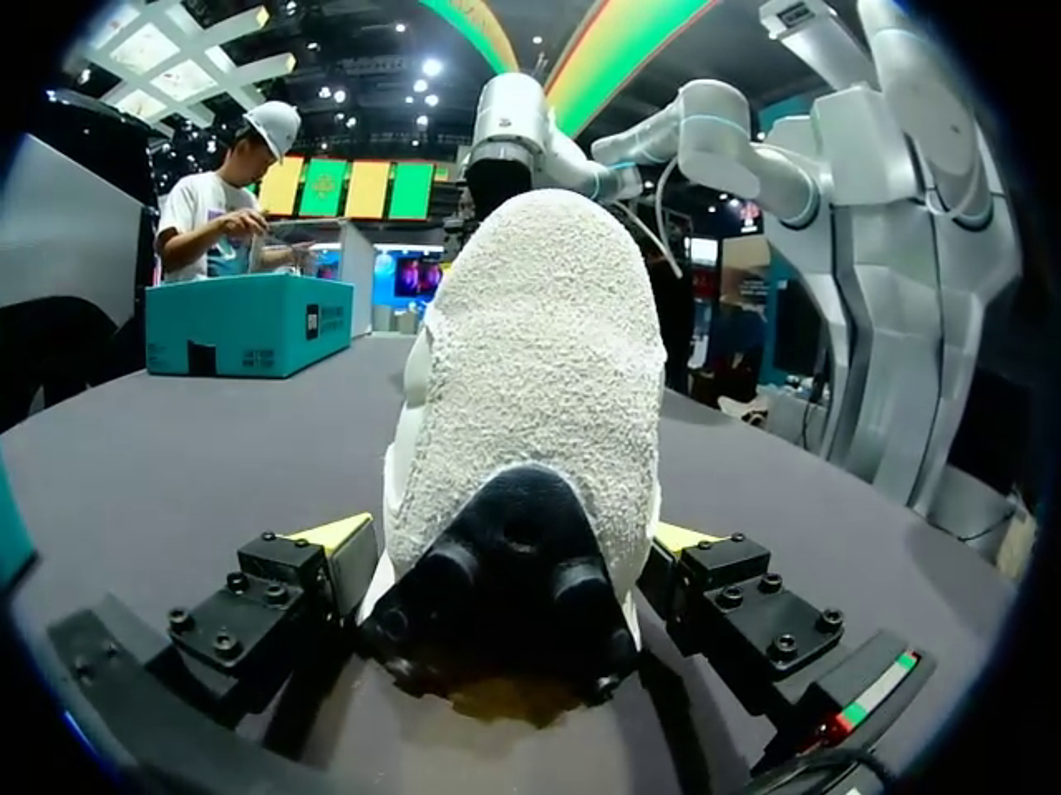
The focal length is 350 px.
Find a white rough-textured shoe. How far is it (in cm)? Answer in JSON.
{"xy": [524, 451], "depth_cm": 6.3}
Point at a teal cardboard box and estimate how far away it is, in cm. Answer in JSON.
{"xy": [259, 323], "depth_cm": 36.1}
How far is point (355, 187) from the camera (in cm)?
452.9
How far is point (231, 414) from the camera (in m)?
0.247
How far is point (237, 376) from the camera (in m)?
0.370
